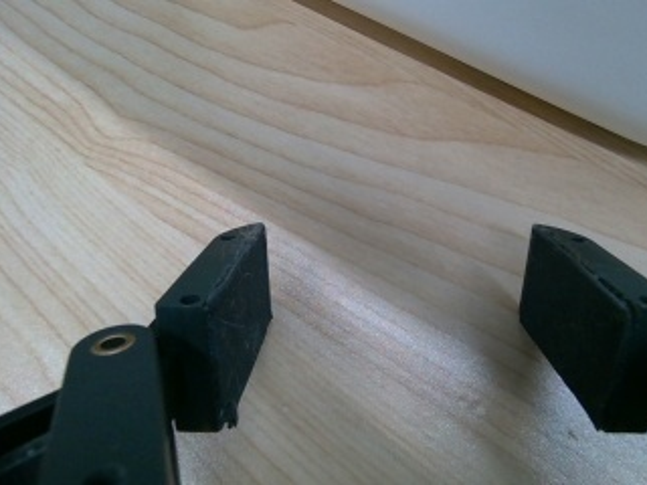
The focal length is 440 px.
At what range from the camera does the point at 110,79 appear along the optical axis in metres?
0.151

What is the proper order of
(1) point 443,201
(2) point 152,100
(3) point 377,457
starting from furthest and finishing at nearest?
(2) point 152,100
(1) point 443,201
(3) point 377,457

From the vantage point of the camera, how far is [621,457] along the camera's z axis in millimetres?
86

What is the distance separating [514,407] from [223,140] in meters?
0.107

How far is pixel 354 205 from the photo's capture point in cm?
12.0

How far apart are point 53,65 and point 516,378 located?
17.3cm

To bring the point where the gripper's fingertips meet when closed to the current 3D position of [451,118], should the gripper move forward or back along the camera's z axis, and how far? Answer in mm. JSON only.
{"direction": "forward", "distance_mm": 22}

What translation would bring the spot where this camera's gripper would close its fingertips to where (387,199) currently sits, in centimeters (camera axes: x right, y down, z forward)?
(-0.1, -1.8, 0.9)

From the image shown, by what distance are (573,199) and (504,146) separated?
0.025 metres

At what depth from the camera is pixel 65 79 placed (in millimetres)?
153

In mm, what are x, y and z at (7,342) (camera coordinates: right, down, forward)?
(-74, 23, 109)

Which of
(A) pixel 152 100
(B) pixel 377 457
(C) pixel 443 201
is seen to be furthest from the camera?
(A) pixel 152 100

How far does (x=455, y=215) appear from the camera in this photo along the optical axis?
0.117m

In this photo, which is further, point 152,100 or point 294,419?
point 152,100

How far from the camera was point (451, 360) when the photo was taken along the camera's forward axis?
3.87 inches

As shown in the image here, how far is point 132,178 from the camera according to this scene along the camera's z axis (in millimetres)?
130

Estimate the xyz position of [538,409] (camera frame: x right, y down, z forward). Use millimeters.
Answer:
(47, 36, 91)

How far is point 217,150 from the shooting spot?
133mm

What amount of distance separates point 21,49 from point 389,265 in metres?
0.151

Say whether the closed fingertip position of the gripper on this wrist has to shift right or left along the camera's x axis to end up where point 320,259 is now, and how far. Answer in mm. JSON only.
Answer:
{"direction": "left", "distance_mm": 19}

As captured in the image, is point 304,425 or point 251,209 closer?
point 304,425

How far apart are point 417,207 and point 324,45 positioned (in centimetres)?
7.3

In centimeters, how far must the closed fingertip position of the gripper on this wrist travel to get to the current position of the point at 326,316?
2.2

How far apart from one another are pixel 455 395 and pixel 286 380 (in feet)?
0.124

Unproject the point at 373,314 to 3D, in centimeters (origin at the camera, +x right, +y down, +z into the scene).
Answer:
(1.2, 1.7, 10.5)

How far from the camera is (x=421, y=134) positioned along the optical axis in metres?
0.131

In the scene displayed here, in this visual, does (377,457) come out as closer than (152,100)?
Yes
